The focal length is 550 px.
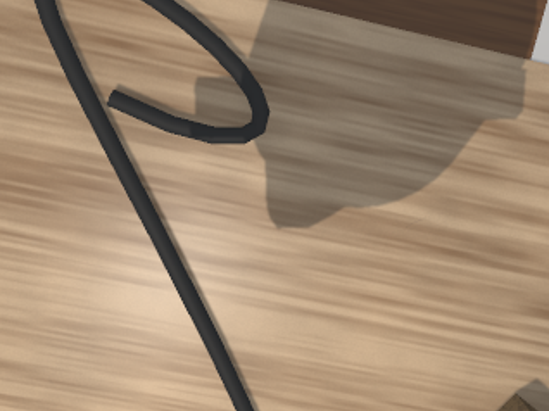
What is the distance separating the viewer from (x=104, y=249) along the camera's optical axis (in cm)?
22.4

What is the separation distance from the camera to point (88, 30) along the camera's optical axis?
20.2cm

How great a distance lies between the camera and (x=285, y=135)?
8.41 inches

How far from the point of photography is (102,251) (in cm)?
22.4

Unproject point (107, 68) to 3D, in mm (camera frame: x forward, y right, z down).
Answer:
(206, -63, -52)

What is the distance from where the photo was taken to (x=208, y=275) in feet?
0.746

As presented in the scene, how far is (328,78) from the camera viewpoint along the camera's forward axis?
0.684ft

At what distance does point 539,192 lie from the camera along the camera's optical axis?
22.2 centimetres

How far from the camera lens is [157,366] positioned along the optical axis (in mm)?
237

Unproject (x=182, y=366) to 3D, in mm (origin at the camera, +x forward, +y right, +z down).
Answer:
(237, -39, 68)

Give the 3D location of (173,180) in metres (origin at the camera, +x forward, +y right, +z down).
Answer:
(0.217, -0.040, -0.010)

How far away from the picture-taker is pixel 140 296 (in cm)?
22.9
